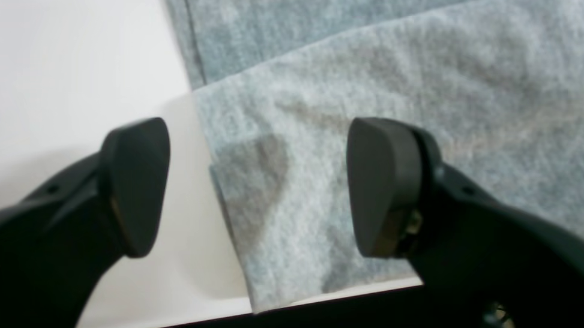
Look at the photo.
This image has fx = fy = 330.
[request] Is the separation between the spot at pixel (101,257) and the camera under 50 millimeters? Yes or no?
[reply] No.
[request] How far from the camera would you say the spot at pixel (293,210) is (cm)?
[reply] Approximately 16.0 centimeters.
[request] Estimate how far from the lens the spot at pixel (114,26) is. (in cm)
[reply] The spot at pixel (114,26) sits about 15.2 centimeters away.
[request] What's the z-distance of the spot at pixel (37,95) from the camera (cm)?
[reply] Roughly 16.3 centimeters from the viewpoint.
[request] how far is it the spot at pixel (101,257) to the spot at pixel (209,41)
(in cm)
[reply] roughly 11.1 centimeters
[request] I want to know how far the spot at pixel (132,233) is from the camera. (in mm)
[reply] Maybe 81 millimeters.
